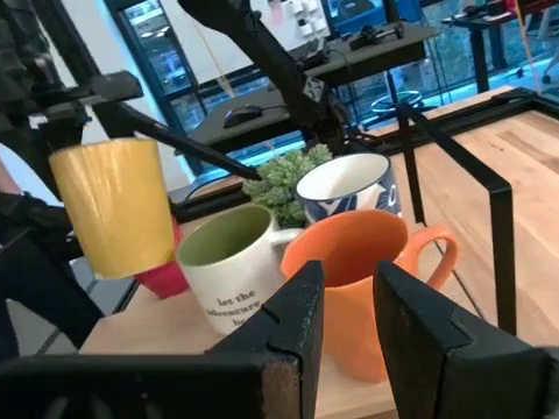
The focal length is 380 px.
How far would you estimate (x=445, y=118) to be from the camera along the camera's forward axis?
0.713m

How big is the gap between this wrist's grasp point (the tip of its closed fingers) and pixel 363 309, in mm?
121

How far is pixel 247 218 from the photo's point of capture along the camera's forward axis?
37.9 centimetres

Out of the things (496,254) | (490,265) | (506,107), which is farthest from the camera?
(506,107)

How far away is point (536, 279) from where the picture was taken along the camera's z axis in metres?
0.331

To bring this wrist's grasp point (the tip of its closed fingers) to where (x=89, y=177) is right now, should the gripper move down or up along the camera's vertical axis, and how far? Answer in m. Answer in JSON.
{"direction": "up", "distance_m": 0.045}

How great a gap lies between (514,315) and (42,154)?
38.8cm

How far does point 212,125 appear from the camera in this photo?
4.026ft

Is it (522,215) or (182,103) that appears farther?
(182,103)

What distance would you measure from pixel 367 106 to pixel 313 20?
95.7cm

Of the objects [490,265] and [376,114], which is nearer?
[490,265]

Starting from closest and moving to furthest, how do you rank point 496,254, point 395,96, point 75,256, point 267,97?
point 496,254
point 75,256
point 267,97
point 395,96

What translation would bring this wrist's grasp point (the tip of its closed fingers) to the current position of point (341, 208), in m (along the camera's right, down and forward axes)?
(0.027, -0.019, 0.178)

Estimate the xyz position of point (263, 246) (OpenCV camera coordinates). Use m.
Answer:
(-0.012, 0.030, 0.316)

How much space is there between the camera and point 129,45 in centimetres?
346.7

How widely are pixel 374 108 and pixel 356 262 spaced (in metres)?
3.274

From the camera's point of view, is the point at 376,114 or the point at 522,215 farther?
the point at 376,114

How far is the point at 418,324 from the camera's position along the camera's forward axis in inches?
2.68

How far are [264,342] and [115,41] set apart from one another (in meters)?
3.856

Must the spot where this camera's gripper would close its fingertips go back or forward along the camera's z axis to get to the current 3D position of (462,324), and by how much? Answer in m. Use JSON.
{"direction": "back", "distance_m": 0.043}

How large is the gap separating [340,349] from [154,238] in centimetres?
20.3

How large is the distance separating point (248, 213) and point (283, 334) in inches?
12.42

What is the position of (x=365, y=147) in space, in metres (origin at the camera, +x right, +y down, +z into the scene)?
(0.159, -0.115, 0.687)

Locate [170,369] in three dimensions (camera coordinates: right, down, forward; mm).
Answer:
(-10, 15, 36)

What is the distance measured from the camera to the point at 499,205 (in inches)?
6.89

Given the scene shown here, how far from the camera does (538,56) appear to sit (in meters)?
3.008

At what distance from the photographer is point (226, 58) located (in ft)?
11.040
